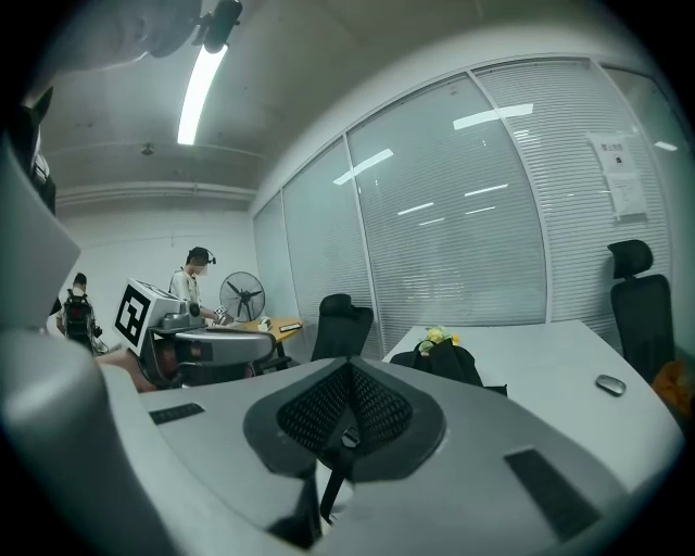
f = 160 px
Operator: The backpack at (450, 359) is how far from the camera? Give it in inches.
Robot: The backpack at (450, 359) sits about 15.4 in away.
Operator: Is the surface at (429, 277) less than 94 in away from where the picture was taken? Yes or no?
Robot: yes
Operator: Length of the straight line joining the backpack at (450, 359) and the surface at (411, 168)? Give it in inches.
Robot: My estimate is 43.0 in.
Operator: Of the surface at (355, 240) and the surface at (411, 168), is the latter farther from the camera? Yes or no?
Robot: no
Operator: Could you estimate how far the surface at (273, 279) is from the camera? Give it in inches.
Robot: 90.5 in, roughly.
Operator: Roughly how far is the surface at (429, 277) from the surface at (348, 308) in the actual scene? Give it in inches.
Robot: About 22.5 in, straight-line.
